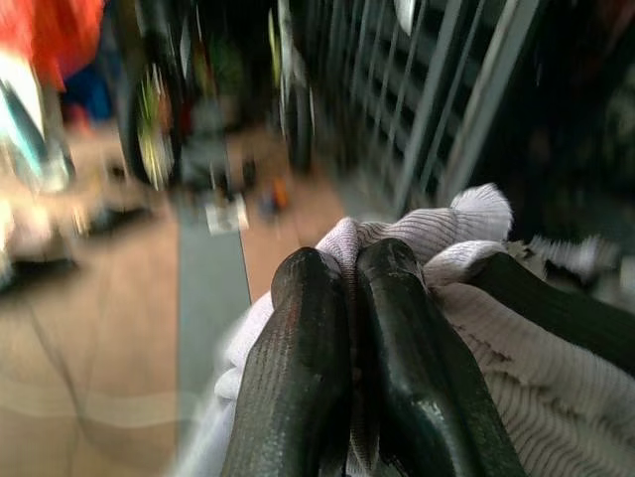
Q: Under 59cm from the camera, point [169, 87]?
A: No
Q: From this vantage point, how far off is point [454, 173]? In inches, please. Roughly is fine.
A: About 39in
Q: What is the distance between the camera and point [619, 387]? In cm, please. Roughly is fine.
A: About 8cm
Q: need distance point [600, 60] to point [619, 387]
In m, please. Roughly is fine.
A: About 1.04m
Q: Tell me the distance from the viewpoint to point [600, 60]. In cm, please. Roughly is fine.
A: About 87cm
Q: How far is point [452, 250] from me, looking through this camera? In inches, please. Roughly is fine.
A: About 4in
